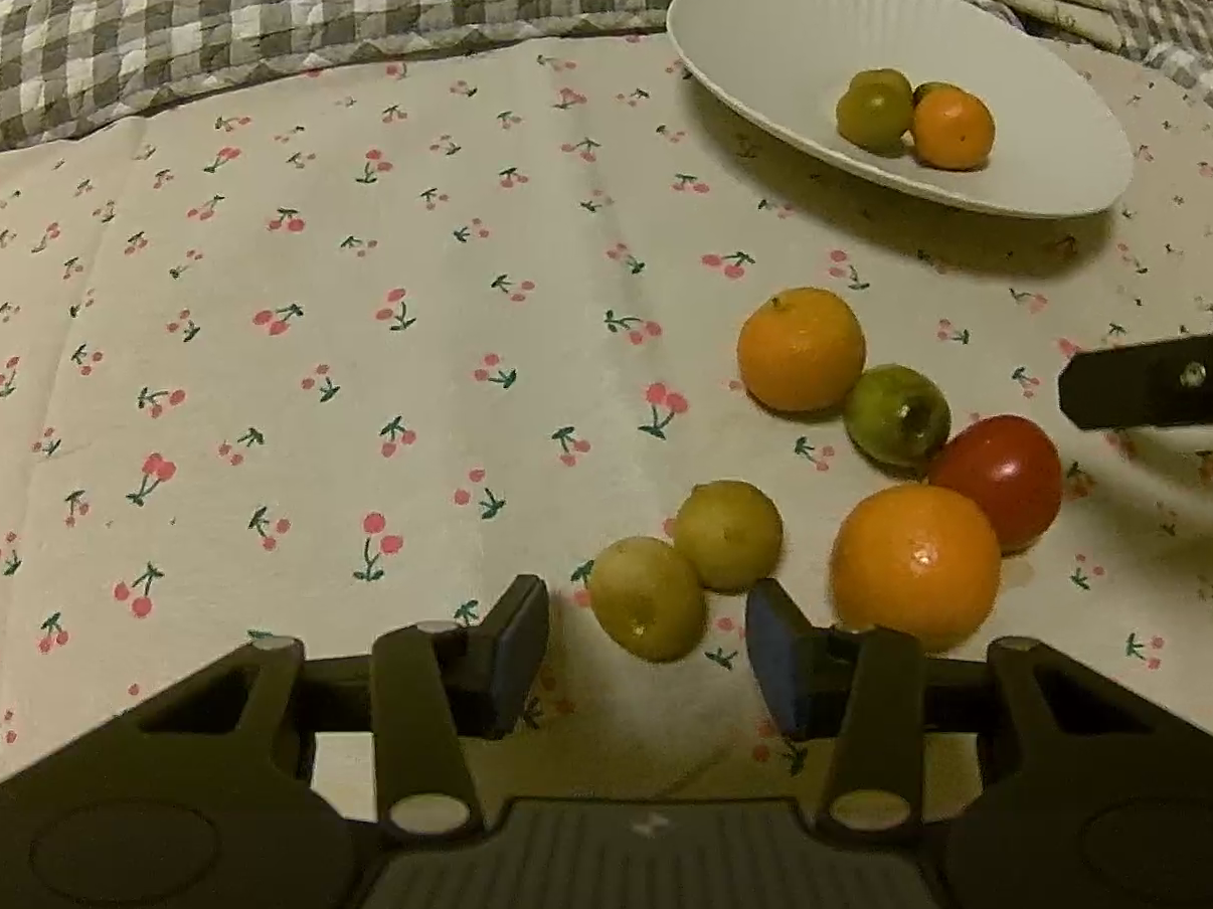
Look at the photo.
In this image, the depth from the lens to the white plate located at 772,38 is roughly 314 millimeters.
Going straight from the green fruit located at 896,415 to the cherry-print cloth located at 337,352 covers 162 millimeters.
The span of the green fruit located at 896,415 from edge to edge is 28 millimeters.
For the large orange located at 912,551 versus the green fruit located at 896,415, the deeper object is the green fruit.
